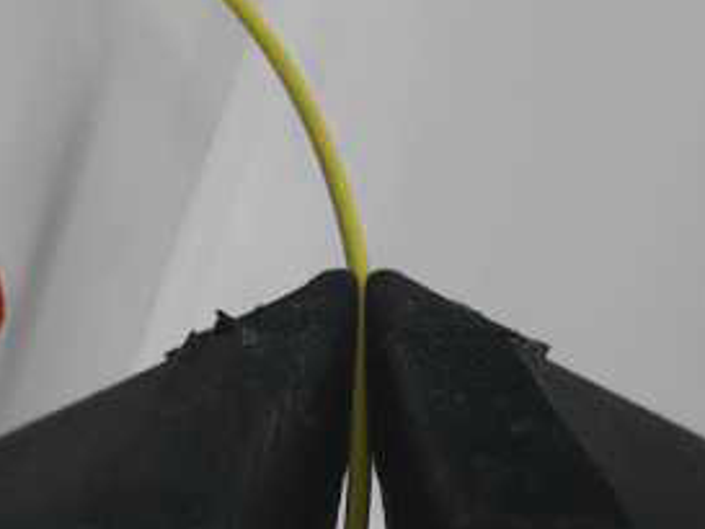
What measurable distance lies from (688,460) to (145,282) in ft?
0.387

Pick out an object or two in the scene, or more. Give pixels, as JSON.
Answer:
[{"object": "solder", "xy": [287, 83]}]

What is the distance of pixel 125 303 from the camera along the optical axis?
202 mm

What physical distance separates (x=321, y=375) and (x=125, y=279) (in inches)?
2.94

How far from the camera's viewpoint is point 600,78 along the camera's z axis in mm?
232

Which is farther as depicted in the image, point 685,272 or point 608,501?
point 685,272

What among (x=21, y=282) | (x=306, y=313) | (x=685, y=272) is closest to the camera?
(x=306, y=313)

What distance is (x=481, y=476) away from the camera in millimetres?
93

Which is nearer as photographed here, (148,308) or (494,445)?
(494,445)

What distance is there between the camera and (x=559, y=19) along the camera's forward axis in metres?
0.231

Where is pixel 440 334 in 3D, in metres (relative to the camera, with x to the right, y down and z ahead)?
(0.007, 0.006, 0.132)

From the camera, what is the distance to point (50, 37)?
199 millimetres

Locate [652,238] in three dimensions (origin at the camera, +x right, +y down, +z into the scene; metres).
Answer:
(0.042, -0.004, 0.233)

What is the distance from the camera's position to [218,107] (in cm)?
20.4

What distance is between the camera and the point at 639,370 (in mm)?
231

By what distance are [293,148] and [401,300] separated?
7.9cm

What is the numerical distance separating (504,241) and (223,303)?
0.040m

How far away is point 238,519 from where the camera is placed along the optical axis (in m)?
0.083
